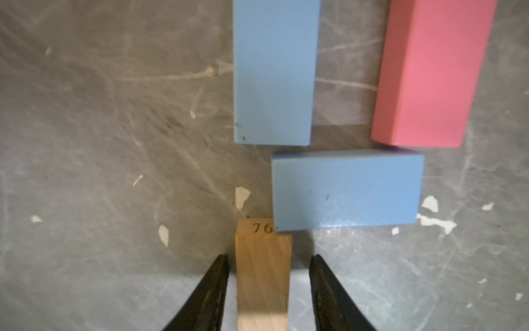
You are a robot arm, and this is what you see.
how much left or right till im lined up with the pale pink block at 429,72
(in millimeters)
right: 59 millimeters
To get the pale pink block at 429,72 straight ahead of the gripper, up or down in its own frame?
up
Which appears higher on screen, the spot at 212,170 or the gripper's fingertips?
the spot at 212,170
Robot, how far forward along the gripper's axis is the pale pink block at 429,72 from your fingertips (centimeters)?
~1.1 centimeters
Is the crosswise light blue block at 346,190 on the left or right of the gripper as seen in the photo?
right
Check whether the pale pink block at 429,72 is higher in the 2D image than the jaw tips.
yes
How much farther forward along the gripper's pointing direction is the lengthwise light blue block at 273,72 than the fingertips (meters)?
~0.008 meters
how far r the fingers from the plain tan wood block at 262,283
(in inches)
~0.4 inches
